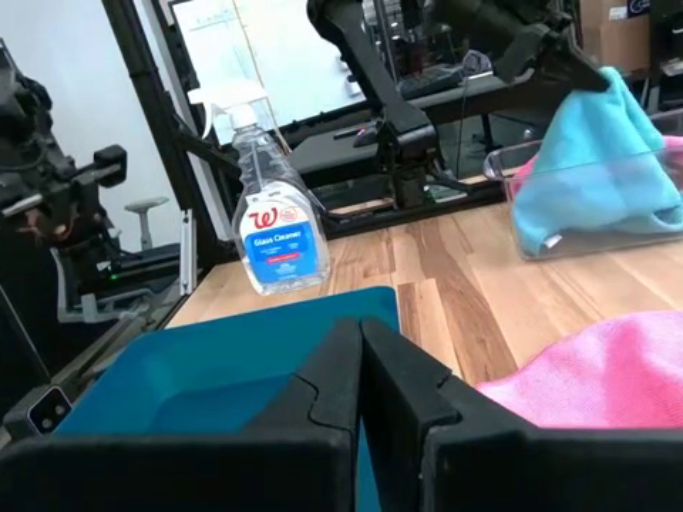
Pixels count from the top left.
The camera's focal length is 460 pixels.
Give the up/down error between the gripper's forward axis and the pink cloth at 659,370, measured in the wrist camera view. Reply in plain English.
11.0 centimeters down in the tool frame.
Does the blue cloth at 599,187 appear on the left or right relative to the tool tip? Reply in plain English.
Right!
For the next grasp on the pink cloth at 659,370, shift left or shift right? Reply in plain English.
Looks like right.
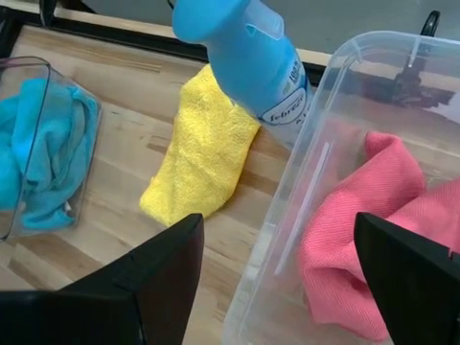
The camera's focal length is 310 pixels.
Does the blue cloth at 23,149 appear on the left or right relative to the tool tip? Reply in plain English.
Left!
